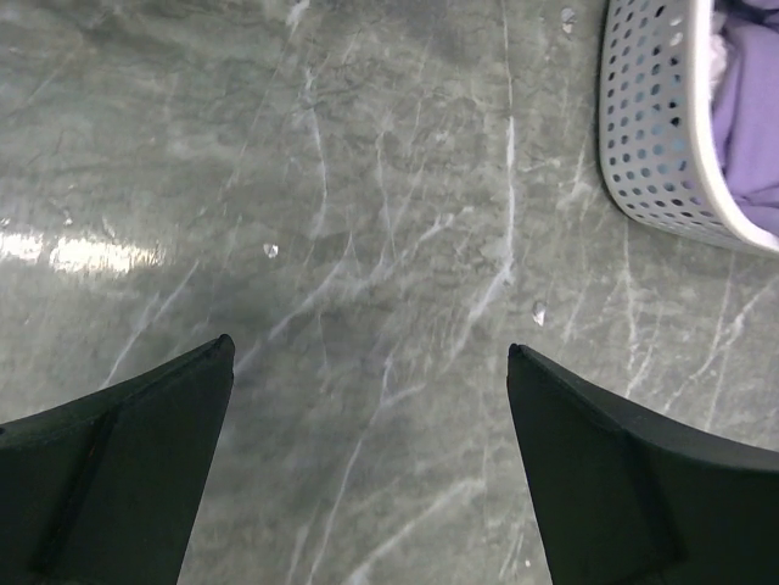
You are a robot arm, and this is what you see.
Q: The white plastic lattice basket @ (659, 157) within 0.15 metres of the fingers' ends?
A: Nope
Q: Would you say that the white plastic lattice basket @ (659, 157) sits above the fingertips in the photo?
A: Yep
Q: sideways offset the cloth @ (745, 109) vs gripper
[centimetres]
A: 22.9 centimetres right
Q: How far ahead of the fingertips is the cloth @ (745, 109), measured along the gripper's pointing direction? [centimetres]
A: 20.1 centimetres
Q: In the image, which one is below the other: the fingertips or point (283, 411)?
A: Point (283, 411)
